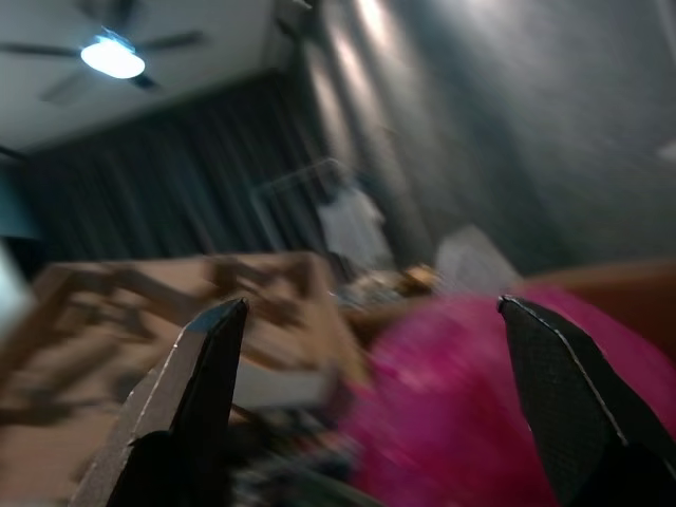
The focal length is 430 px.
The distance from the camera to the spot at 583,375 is 7.4 cm.
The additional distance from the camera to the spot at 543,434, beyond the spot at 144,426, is 2.2 cm.
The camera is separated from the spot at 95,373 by 35.6 cm.
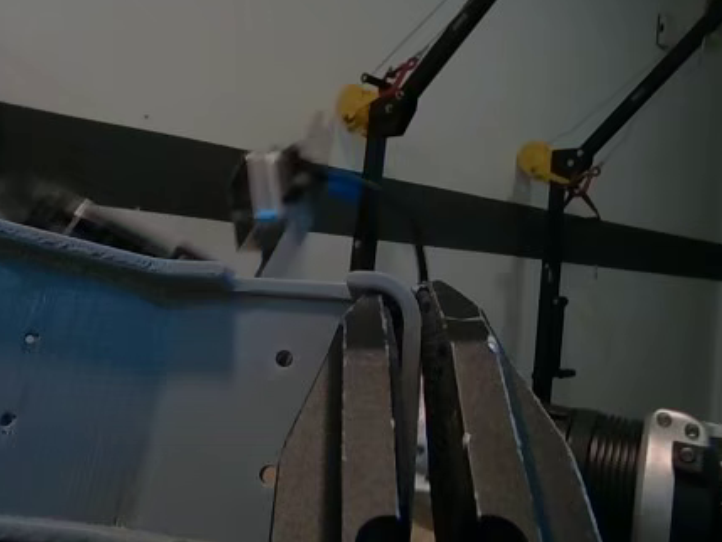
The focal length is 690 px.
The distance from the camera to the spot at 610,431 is 25.9 cm.
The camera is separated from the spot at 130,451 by 13.8 cm.
